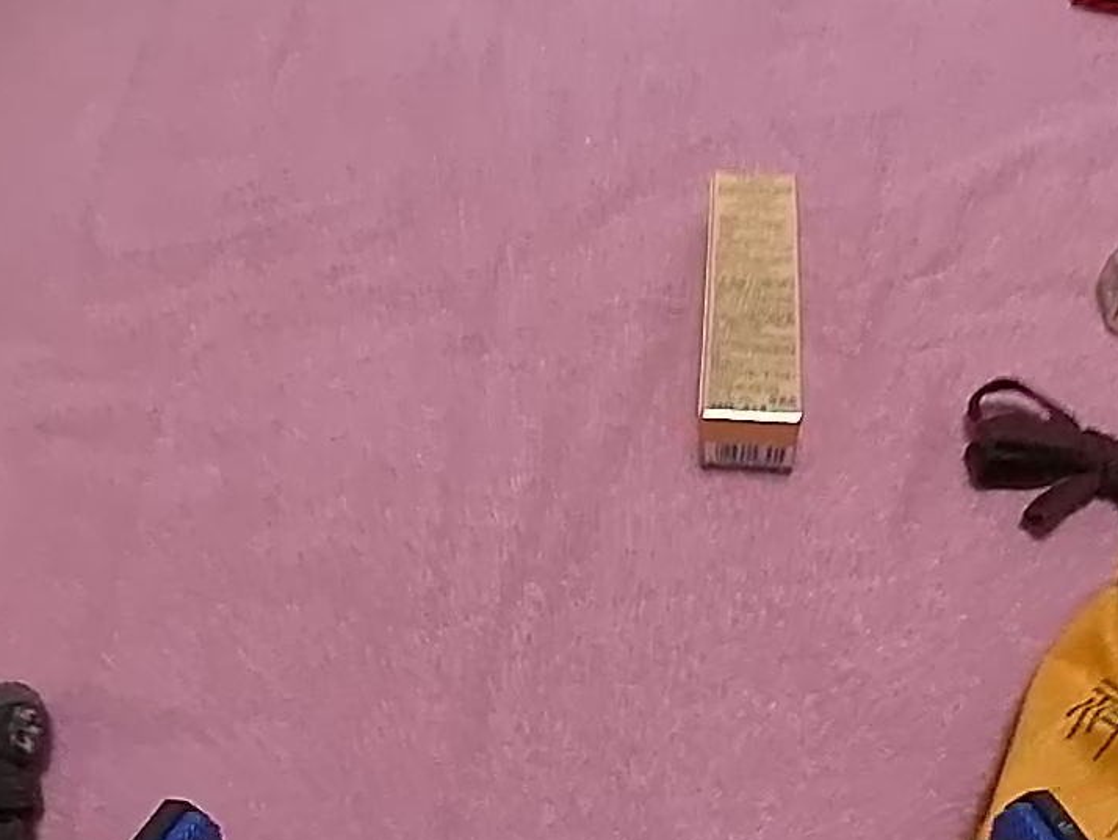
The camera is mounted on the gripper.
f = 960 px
Is the orange carton at (747, 318) less broad than 2.6 centimeters? No.
Right or left: which way would the orange carton at (747, 318) need to move to be horizontally centred in the frame? left
